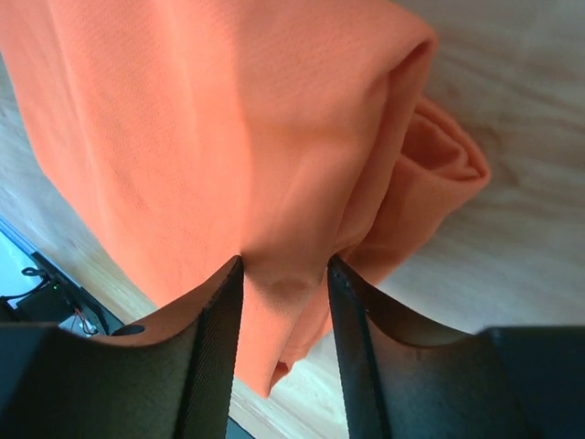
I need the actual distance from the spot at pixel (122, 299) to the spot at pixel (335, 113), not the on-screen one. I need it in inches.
Around 15.7 inches, point to point.

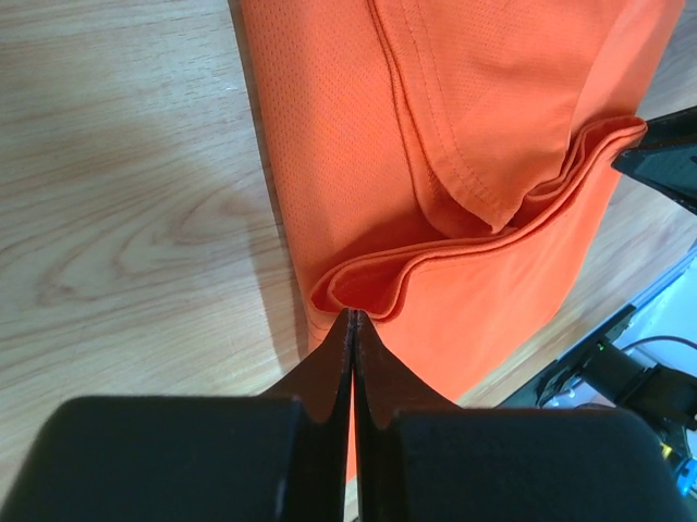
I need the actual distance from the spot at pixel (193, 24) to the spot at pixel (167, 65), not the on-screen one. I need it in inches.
Around 0.5 inches, point to point.

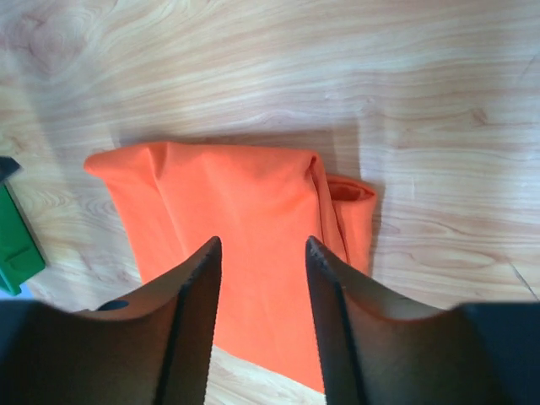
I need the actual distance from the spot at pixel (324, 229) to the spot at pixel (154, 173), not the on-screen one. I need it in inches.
Around 5.3 inches, point to point.

